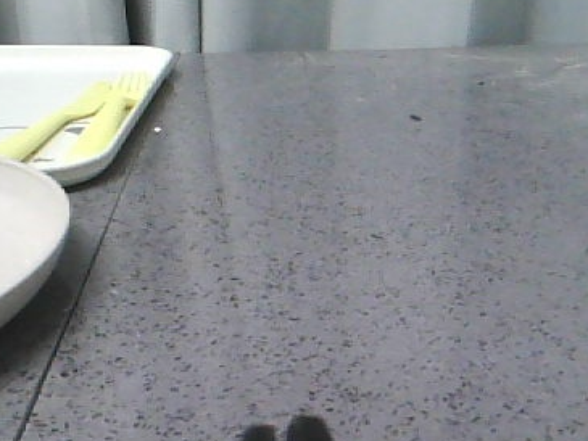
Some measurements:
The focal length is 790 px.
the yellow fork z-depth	45.9 centimeters.
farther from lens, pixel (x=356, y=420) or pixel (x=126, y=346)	Pixel (x=126, y=346).
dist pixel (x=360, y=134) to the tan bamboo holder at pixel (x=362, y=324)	Not in frame.
